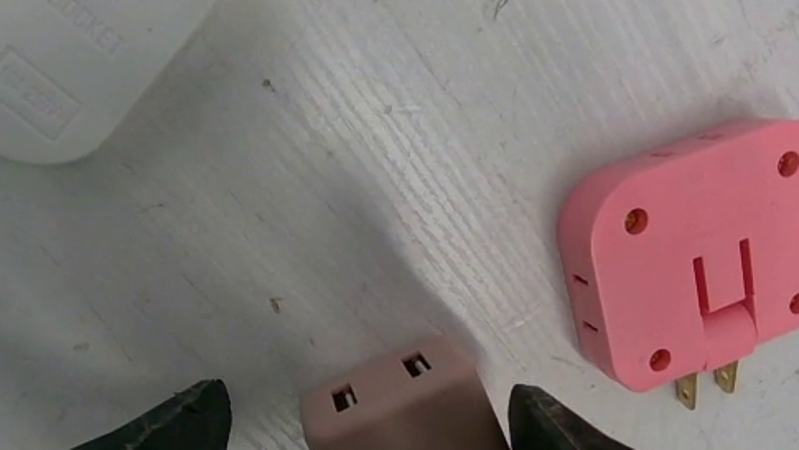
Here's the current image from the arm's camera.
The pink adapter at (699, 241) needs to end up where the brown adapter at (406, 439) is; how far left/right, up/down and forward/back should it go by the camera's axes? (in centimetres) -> Left: 6.8 cm, down: 4.3 cm, back: 1.3 cm.
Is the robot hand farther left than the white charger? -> No.
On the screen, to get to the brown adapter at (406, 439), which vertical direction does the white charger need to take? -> Down.
